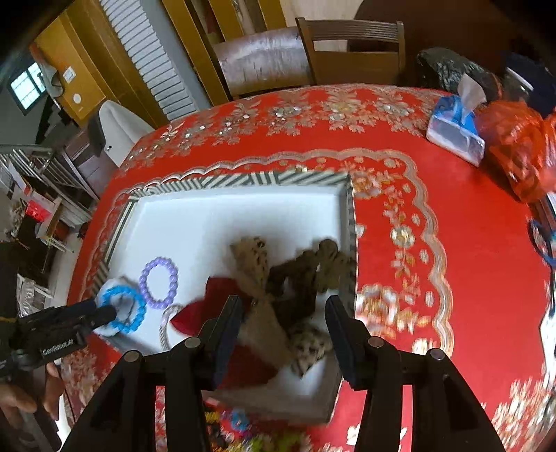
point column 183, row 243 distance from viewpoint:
0.248 m.
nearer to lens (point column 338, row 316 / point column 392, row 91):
Point column 338, row 316.
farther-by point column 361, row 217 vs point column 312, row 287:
0.046 m.
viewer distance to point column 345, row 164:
0.254 m.
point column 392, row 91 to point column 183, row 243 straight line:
0.499 m.
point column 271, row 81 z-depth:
0.659 m.
